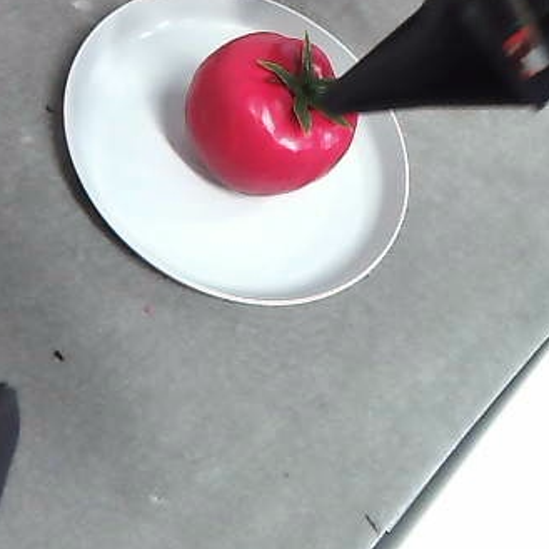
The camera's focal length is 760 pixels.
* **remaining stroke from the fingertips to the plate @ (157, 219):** 23.9 cm
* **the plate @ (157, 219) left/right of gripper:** left
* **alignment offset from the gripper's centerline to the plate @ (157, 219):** 7.1 cm to the left, 5.8 cm down
